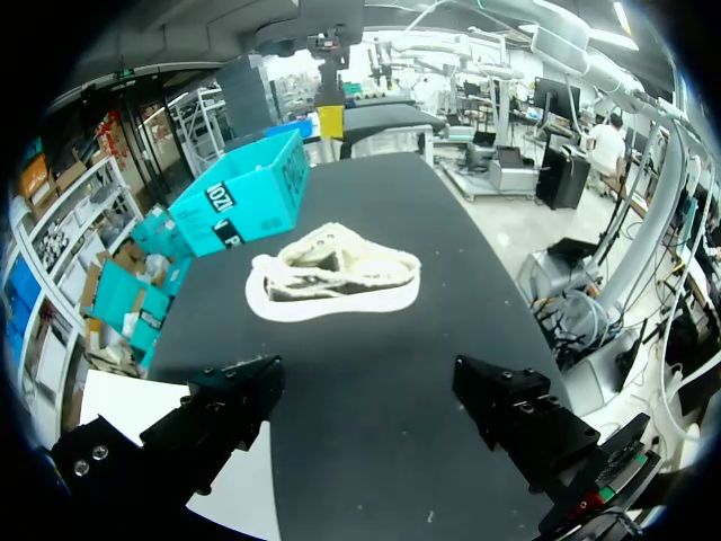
Report the depth value at the point at [332, 222]. 50.2 centimetres.
Please determine whether the point at [308, 95] is closer to the camera than the shoe near [334, 282]. No.
Which object, the point at [260, 302] or the point at [171, 312], has more distance to the camera? The point at [171, 312].
Compute the depth of the point at [460, 437] in camera coordinates. 20.3 centimetres.
Quick one: depth of the point at [327, 328]? 32.6 centimetres.
Estimate how far from the lens the point at [501, 290] is. 32.5 centimetres.
need distance the point at [171, 312] to the shoe near [334, 282] 40.7 centimetres.
